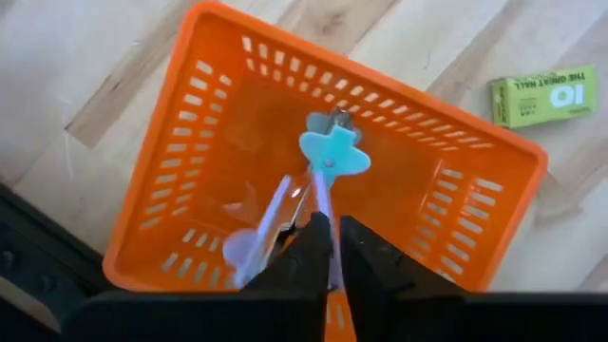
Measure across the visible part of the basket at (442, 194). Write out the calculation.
True span ≈ 16.9 cm
Opposite edges: (146, 137), (501, 256)
Span in pixels = sqrt((501 - 146)^2 + (256 - 137)^2) = 374 px
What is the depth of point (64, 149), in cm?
19.0
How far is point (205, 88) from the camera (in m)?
0.153
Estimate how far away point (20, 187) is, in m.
0.189
